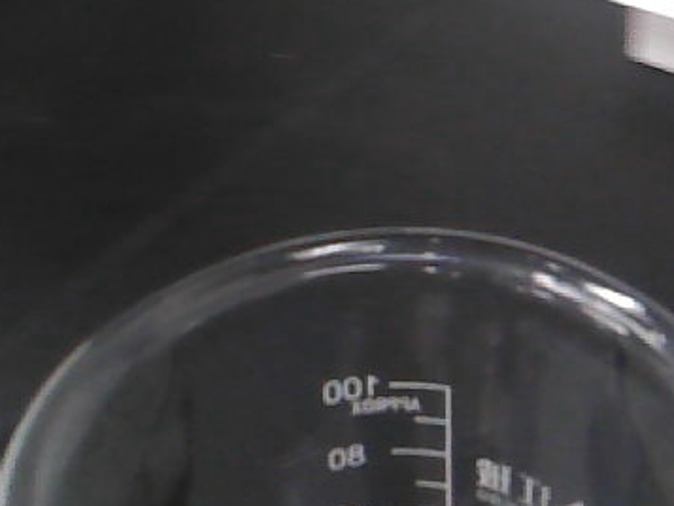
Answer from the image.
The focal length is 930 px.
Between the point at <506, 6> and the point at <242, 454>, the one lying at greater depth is the point at <506, 6>.
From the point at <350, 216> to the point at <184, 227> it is 91 mm.
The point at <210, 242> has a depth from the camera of 511 mm.
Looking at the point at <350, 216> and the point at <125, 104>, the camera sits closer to the point at <350, 216>.
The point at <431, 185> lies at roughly 532 mm from the camera.
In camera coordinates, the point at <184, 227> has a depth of 520 mm.
